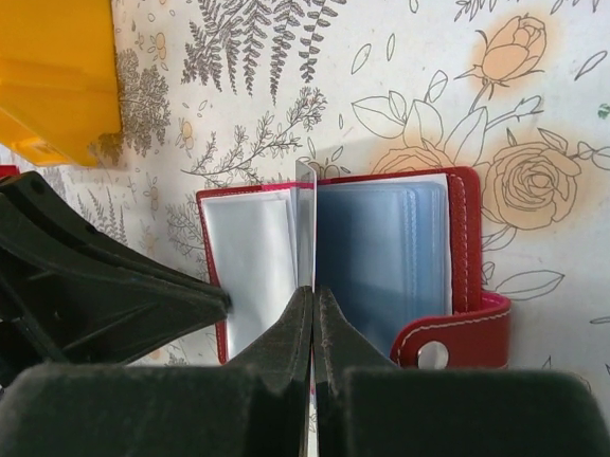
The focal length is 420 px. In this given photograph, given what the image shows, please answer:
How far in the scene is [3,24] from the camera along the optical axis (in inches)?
9.76

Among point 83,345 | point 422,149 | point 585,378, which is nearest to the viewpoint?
point 585,378

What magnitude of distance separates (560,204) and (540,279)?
0.023m

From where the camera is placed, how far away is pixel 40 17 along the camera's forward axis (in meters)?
0.262

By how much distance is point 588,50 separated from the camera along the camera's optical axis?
108 millimetres

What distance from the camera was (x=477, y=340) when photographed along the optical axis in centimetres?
11.6

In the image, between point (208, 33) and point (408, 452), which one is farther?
point (208, 33)

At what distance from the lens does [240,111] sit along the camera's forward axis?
212 millimetres

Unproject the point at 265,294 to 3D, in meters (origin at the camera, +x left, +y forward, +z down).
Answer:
(0.020, 0.209, 0.033)

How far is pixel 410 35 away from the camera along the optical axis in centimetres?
14.3

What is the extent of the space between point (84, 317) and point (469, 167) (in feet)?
0.620

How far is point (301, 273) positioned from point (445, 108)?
91mm

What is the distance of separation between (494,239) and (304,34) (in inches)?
4.50

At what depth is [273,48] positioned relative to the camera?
190 millimetres

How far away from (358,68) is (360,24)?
1.5 cm

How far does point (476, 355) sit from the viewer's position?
0.382ft

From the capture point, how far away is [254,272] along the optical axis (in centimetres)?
21.2

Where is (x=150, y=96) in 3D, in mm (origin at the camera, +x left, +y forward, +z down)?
(100, 275, -86)

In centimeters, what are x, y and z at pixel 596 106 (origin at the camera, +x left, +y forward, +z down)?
(-7.8, 10.8, -3.3)

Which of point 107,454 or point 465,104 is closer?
point 107,454

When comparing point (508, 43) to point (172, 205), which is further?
point (172, 205)

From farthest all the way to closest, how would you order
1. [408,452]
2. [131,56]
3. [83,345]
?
[131,56] → [83,345] → [408,452]

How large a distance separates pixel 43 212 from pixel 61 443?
20.4 cm
